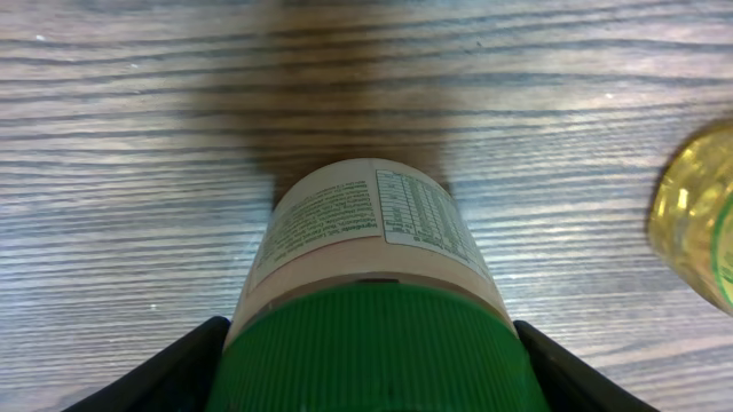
[request] Shifting my gaze from the green ribbed cap at x=368, y=347 to the yellow bottle at x=691, y=219 in this shot, do my eyes move left or right?
[reply] right
[request] If the green ribbed cap at x=368, y=347 and the yellow bottle at x=691, y=219 were slid sideways until both sat on one line of sight from the camera, which would be hidden behind the other, the green ribbed cap at x=368, y=347 or the yellow bottle at x=691, y=219?
[reply] the yellow bottle
[request] Working up from the photo's lower edge, would the yellow bottle at x=691, y=219 be met sooner than the green ribbed cap at x=368, y=347?
[reply] no
[request] Does the yellow bottle at x=691, y=219 fall short of being as far from the camera as the green ribbed cap at x=368, y=347?
[reply] no
[request] To wedge a folded napkin into the gap between the yellow bottle at x=691, y=219 and the green ribbed cap at x=368, y=347, which side of the yellow bottle at x=691, y=219 should it go against, from the camera's view: left or right?
[reply] left
